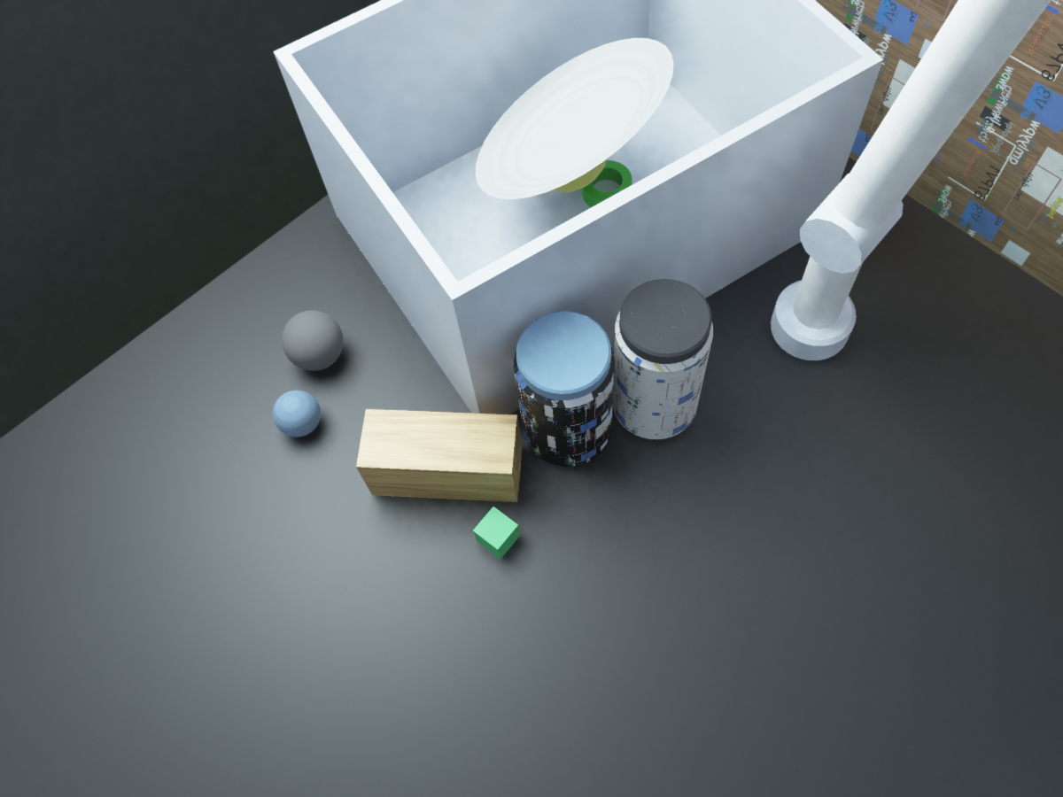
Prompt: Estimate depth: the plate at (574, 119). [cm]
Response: 87

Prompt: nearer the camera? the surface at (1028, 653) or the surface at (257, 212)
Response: surface at (1028, 653)

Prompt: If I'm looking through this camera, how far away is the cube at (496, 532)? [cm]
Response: 80

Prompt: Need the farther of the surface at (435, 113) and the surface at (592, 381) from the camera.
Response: surface at (435, 113)

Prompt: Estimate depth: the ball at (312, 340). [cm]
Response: 87

